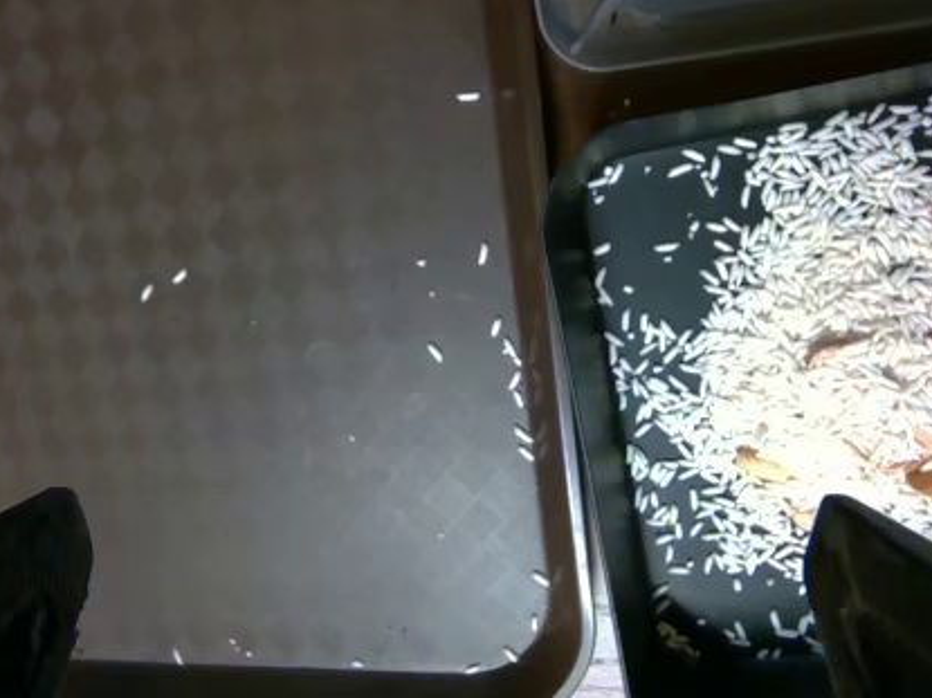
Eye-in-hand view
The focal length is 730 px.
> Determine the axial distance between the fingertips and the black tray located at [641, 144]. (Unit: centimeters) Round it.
Approximately 13 cm.
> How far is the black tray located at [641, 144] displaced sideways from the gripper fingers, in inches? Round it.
2 in to the right, more or less.
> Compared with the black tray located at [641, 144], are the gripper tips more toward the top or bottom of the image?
The gripper tips are closer to the bottom edge than the black tray located at [641, 144].
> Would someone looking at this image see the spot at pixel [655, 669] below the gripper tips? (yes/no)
Yes.
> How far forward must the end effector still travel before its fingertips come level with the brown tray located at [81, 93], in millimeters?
Still 174 mm.
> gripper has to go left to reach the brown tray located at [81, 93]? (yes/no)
Yes
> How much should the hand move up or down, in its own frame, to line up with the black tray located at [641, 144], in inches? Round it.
Move 1 in up.
